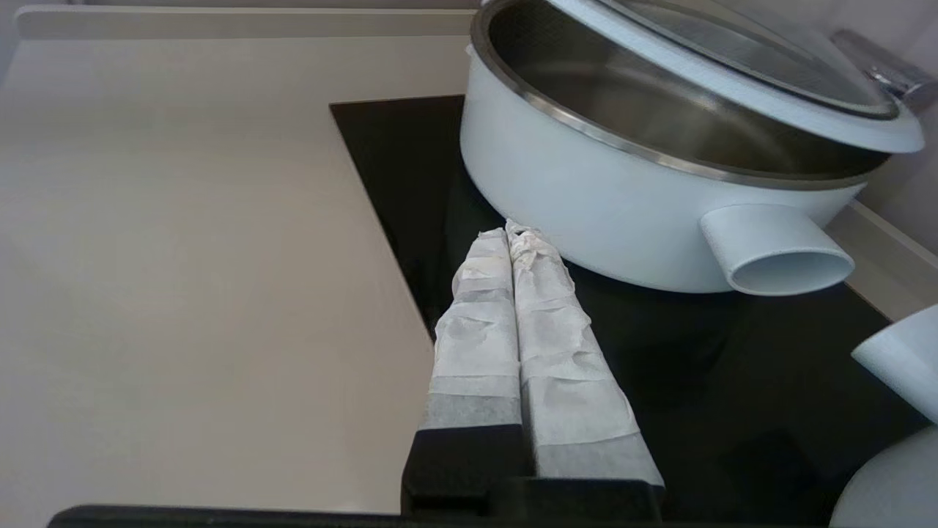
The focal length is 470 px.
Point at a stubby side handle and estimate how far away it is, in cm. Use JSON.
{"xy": [777, 252], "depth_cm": 25.3}
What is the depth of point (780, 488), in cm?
25.4
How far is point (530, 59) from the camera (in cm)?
49.0
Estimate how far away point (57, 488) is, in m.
0.213
